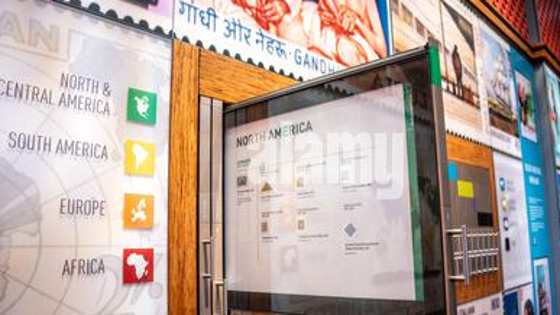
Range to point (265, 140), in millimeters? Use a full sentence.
The camera is separated from point (265, 140) by 1513 millimeters.
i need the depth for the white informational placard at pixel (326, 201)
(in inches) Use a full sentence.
The camera is separated from the white informational placard at pixel (326, 201) by 54.9 inches.
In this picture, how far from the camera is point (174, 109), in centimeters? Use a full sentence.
Point (174, 109) has a depth from the camera of 154.3 centimeters.
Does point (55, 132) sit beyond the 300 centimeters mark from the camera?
no
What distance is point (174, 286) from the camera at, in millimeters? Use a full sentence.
The estimated depth of point (174, 286) from the camera is 1489 millimeters.
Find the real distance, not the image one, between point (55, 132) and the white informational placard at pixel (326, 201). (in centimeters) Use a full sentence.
The 3D distance between point (55, 132) and the white informational placard at pixel (326, 201) comes to 61.7 centimeters.
